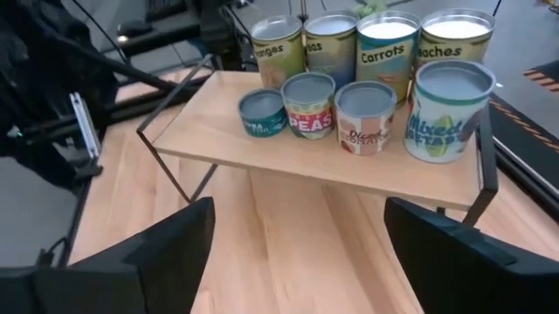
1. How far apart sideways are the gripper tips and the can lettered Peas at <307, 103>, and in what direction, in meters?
right: 0.022
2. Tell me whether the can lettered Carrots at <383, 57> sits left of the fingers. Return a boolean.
false
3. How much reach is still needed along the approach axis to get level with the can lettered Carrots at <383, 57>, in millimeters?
235
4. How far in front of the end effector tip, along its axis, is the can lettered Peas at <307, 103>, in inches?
8.6
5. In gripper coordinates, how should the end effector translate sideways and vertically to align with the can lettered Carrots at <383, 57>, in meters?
right: 0.106, then up: 0.052
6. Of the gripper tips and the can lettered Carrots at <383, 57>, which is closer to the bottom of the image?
the gripper tips
